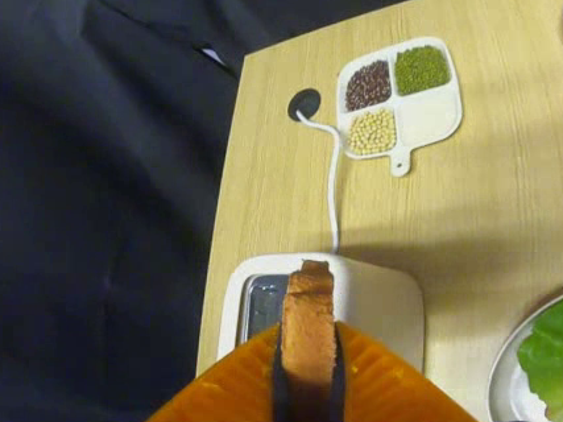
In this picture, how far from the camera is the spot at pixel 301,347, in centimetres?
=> about 12.2 centimetres
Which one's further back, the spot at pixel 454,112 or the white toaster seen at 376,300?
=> the spot at pixel 454,112
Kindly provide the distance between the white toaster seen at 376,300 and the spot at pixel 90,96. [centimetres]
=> about 77.0 centimetres
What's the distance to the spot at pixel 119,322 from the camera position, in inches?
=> about 34.9 inches
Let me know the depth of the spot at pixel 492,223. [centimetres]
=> about 39.1 centimetres
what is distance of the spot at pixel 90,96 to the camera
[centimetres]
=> about 81.6 centimetres
